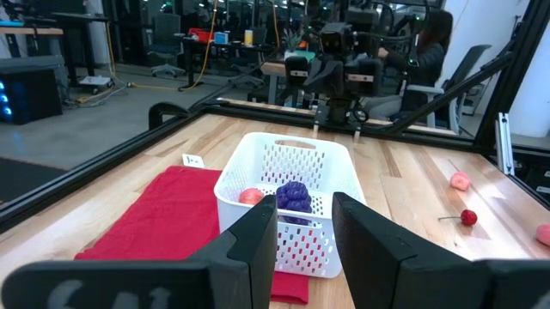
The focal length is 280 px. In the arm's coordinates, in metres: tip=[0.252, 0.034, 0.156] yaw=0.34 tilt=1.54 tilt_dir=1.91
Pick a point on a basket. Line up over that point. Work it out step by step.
Basket: at (273, 160)
Where the gripper would land: below the picture
Offset right in the picture ≈ -0.006 m
Offset up in the picture ≈ 0.330 m
Picture right, in the arm's axes = (cos(yaw), sin(yaw)) = (cos(0.34), sin(0.34)) = (0.943, 0.333)
Picture up, in the arm's axes = (-sin(yaw), cos(yaw)) = (-0.333, 0.943)
Move = offset right · picture right + offset up · picture up = -0.006 · (0.943, 0.333) + 0.330 · (-0.333, 0.943) = (-0.116, 0.309) m
New position = tip + move = (0.252, 0.034) + (-0.116, 0.309) = (0.136, 0.343) m
Distance to move = √((-0.116)² + 0.309²) = 0.330 m
Already lined up (within 0.02 m)? 0.330 ≥ 0.02, so no
